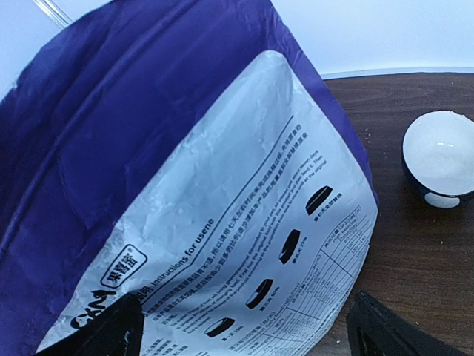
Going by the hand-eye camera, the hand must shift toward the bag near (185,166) up.
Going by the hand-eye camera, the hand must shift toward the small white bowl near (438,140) up.
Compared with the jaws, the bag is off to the left.
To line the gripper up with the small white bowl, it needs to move 239 millimeters right.
